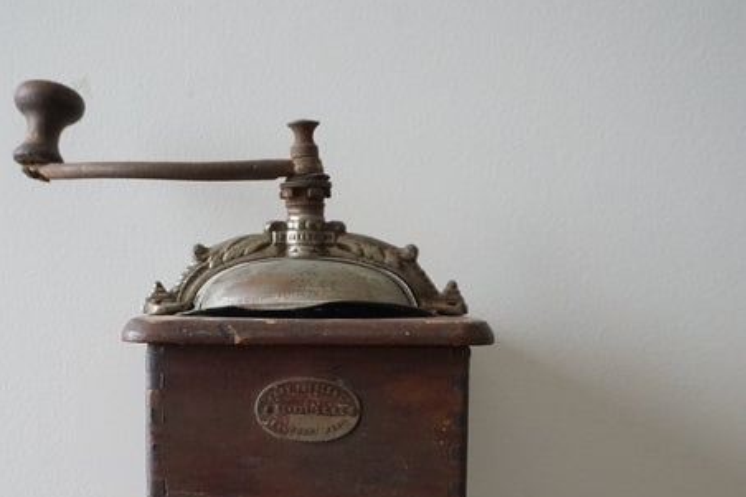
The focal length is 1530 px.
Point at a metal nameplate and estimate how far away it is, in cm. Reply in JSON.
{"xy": [307, 408], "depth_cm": 58.0}
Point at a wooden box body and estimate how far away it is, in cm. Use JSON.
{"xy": [304, 484], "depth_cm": 58.5}
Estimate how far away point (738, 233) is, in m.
0.716
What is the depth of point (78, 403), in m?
0.731
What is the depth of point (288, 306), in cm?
58.6
